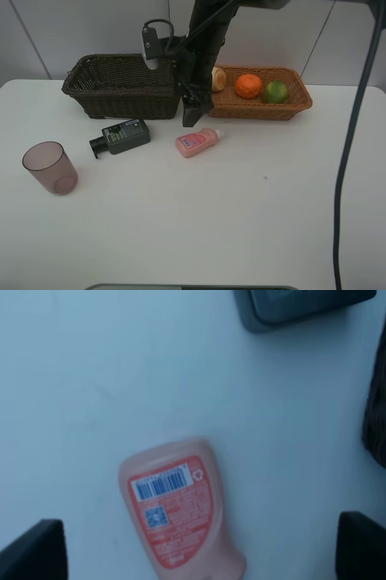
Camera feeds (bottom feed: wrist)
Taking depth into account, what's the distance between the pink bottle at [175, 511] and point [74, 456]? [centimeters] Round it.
7cm
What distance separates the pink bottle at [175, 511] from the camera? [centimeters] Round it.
21cm
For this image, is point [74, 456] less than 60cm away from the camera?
Yes
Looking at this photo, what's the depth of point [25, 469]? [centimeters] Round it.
23cm
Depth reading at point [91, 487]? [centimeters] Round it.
24cm
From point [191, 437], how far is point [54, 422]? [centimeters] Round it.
8cm
